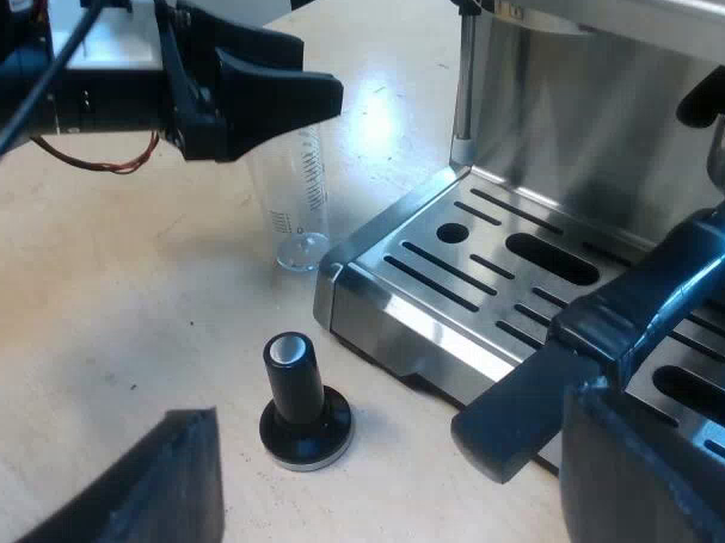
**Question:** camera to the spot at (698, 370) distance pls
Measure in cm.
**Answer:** Maybe 34.1 cm.

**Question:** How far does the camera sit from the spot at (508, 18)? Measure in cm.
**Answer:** The depth is 29.1 cm.

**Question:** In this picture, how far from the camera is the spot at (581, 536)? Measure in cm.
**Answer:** The spot at (581, 536) sits about 10.9 cm away.

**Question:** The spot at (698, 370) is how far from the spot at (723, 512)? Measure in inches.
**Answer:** I'd say 11.5 in.

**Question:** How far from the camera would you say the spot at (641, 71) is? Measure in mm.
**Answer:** Roughly 347 mm from the viewpoint.

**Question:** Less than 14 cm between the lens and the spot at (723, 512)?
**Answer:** yes

